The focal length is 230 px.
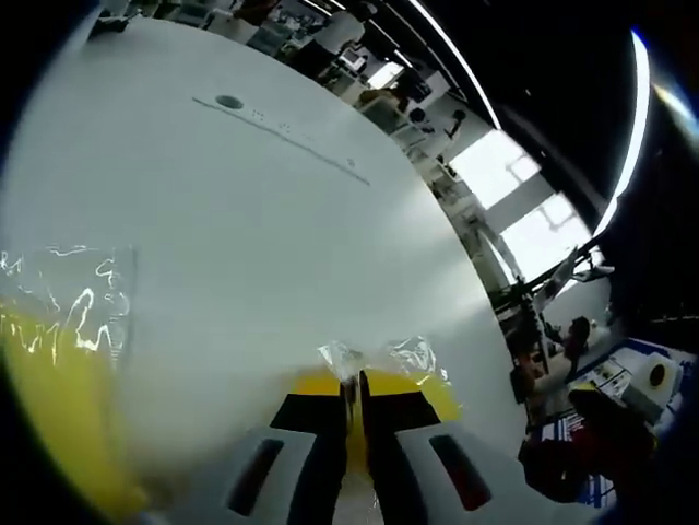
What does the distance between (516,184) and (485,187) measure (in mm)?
727

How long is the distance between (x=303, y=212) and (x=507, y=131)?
603.2cm

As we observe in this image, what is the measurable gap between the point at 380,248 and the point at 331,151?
0.181 metres

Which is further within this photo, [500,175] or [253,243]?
[500,175]

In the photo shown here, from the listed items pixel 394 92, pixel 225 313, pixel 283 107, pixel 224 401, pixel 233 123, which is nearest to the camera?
pixel 224 401

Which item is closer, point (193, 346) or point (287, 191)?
point (193, 346)

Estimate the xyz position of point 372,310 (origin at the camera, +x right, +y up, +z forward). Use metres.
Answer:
(0.016, -0.041, 0.196)

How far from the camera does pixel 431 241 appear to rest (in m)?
0.434

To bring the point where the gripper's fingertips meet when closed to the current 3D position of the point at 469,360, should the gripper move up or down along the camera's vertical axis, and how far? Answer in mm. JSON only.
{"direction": "down", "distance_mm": 91}

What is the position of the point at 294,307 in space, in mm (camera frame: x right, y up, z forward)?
(-38, -29, 143)

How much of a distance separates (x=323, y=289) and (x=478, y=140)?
5986 millimetres

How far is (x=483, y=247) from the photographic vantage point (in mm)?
1859

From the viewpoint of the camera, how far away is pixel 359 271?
0.700ft

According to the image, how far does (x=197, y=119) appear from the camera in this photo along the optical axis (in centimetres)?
15.8

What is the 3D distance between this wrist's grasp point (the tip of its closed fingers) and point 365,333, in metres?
0.052

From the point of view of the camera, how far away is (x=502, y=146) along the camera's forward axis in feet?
13.147

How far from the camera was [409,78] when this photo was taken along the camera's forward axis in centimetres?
251.5

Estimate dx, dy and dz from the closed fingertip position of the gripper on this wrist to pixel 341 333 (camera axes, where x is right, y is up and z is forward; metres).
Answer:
(-0.006, 0.001, 0.034)

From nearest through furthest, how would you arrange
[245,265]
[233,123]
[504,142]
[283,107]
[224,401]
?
[224,401], [245,265], [233,123], [283,107], [504,142]

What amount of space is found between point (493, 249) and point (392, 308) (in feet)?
6.608

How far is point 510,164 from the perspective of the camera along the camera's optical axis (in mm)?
3882

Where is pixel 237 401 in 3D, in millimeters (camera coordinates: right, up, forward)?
(-56, -67, 86)

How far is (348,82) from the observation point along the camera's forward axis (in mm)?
4314

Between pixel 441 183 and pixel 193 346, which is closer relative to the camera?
pixel 193 346

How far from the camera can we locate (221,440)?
0.068m

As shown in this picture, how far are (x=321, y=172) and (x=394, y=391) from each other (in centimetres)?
25.5

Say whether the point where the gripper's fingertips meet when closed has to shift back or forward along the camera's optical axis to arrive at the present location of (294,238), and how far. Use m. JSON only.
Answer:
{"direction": "forward", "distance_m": 0.051}
